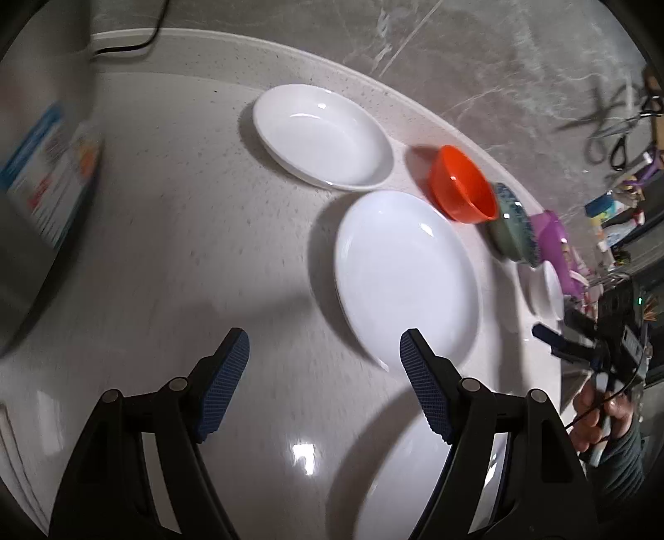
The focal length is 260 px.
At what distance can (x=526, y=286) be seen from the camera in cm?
36.4

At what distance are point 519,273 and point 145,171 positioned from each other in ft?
1.770

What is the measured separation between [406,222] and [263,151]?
0.520ft

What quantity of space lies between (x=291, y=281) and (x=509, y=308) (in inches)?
12.91

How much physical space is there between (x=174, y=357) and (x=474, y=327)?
0.882ft

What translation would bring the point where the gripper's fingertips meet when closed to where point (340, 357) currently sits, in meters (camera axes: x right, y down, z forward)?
(0.009, 0.031, 0.045)

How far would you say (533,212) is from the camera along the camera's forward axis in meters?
0.414

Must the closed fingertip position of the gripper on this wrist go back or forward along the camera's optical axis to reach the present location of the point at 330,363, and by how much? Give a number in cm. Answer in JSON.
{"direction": "forward", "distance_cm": 4.0}

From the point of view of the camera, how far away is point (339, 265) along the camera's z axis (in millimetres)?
189

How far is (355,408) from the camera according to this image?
166 mm

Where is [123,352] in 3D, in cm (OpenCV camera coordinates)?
(-12.8, 5.4, 11.3)

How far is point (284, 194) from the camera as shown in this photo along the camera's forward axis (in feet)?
0.663

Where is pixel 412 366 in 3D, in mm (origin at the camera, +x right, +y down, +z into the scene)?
(33, 39, 89)

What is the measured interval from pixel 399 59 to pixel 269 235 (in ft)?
0.818

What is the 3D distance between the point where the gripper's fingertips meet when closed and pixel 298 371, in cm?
5.0

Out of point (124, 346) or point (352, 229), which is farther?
point (352, 229)

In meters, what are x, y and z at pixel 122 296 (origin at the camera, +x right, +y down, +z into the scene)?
(-0.133, 0.019, 0.124)

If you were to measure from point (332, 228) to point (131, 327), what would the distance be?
0.560 feet

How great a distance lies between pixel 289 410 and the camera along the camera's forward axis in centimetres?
14.7

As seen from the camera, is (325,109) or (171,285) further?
(325,109)

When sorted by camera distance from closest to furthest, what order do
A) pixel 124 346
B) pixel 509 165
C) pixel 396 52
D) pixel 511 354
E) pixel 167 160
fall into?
pixel 124 346 < pixel 167 160 < pixel 396 52 < pixel 511 354 < pixel 509 165

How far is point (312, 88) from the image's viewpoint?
23.7 cm

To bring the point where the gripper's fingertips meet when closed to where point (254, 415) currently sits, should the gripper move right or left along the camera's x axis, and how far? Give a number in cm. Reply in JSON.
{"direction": "left", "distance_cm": 4.7}

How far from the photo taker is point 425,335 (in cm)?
21.6

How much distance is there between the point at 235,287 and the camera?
161mm

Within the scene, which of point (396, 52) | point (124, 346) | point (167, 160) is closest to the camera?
point (124, 346)

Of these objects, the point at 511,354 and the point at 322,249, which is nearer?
the point at 322,249
